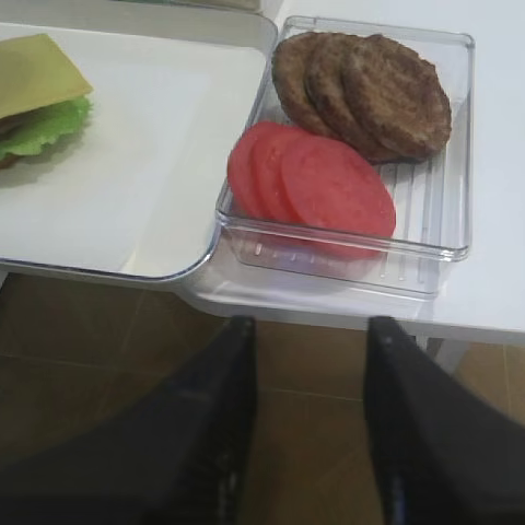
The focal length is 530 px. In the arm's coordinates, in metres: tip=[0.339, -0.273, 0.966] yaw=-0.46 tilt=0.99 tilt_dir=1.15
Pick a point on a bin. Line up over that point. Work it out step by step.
Bin: at (431, 235)
Going straight down, the gripper lands at: (330, 489)
Offset right in the picture ≈ 0.065 m
Offset up in the picture ≈ 0.145 m
Picture right, in the arm's axes = (cos(yaw), sin(yaw)) = (cos(-0.46), sin(-0.46)) = (0.896, -0.444)
Picture up, in the arm's axes = (-sin(yaw), cos(yaw)) = (0.444, 0.896)
Move = offset right × picture right + offset up × picture up = 0.065 × (0.896, -0.444) + 0.145 × (0.444, 0.896) = (0.123, 0.101) m
New position = tip + move = (0.339, -0.273) + (0.123, 0.101) = (0.462, -0.172) m
Distance to move = √(0.123² + 0.101²) = 0.159 m
Lined up already (within 0.02 m)? 0.159 ≥ 0.02, so no
